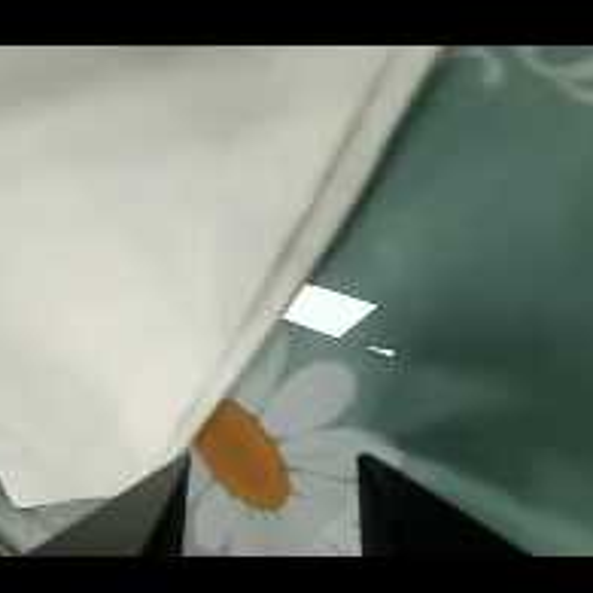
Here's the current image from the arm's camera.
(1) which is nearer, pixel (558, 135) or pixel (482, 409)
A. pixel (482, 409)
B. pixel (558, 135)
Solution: B. pixel (558, 135)
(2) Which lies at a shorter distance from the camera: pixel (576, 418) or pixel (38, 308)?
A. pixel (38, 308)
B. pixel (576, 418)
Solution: B. pixel (576, 418)
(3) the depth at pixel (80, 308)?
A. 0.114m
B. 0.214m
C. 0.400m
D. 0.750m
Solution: B. 0.214m
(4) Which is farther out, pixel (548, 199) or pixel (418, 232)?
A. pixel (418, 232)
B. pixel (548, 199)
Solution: A. pixel (418, 232)
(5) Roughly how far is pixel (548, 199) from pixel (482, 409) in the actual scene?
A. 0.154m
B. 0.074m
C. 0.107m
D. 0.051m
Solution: D. 0.051m
